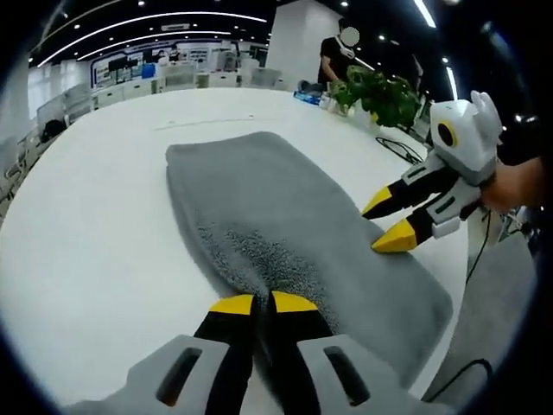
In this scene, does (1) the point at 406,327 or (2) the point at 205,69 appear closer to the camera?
(1) the point at 406,327

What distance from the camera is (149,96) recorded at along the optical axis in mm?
604

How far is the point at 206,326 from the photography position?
69mm

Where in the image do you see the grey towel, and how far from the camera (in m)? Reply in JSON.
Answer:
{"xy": [276, 225], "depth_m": 0.161}

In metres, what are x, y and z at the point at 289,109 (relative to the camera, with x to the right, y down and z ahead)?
(0.065, -0.368, 0.591)

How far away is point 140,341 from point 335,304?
0.148 metres

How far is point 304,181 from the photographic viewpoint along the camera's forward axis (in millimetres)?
220

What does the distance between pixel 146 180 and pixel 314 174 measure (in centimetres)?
22.3

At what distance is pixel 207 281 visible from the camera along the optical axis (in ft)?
0.423

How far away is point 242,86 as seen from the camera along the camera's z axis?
2229 mm

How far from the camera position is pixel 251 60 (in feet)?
7.924

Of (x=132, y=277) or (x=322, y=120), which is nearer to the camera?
(x=132, y=277)

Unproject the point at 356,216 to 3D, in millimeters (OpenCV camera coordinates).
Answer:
(99, 6, 198)

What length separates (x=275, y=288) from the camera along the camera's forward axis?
123 mm

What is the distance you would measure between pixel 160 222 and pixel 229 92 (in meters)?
0.811

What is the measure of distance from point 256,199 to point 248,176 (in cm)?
3.9

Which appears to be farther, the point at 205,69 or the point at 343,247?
the point at 205,69

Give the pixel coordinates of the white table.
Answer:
[78, 251]

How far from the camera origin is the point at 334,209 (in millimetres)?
196
